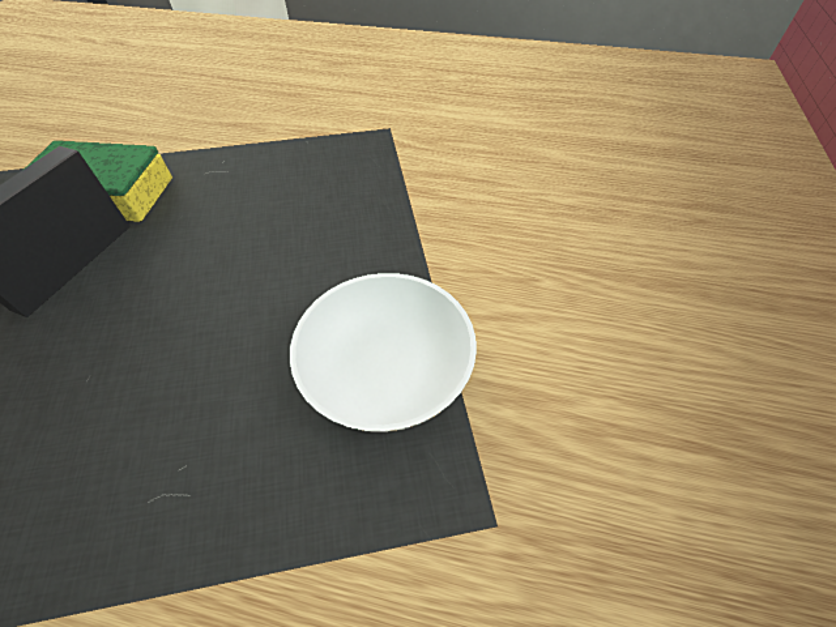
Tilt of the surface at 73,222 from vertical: 0°
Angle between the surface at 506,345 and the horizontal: 0°
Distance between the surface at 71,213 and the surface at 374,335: 22 centimeters
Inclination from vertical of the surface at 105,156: 90°
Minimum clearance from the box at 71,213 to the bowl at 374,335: 18 centimeters
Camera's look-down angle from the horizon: 53°
